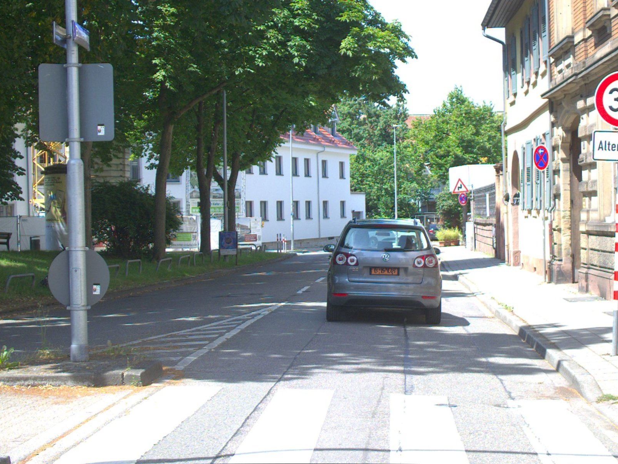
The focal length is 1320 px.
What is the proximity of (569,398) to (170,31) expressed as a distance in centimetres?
3057

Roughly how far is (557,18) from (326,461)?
24.9 metres

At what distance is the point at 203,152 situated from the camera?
176 ft

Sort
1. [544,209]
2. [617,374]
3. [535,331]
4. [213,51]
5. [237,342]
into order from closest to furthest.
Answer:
[617,374] < [237,342] < [535,331] < [544,209] < [213,51]

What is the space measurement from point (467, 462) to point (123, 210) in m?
37.7

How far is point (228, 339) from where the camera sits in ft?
55.5

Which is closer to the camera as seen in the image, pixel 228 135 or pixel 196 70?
pixel 196 70

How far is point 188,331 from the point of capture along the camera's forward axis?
18980 mm

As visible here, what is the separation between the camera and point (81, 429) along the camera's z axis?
9.64 meters

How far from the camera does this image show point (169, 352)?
50.7ft

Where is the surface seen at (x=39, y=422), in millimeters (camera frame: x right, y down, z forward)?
(-2065, 1447, 10130)

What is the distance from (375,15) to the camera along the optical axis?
42818 millimetres

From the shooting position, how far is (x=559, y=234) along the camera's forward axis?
32.3 metres

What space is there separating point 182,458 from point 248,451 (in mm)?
474

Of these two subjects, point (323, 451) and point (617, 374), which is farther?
point (617, 374)

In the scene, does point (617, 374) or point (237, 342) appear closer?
point (617, 374)

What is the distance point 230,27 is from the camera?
3780 cm

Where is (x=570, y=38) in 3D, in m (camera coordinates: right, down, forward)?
(5.72, -4.20, 29.03)

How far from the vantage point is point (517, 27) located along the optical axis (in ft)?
141

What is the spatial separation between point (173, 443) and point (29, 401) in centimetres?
261

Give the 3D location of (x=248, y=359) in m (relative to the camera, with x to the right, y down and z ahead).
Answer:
(-0.68, 1.40, 14.73)

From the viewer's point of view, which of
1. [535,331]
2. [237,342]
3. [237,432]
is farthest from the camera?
[535,331]

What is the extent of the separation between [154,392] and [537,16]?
28.0 m
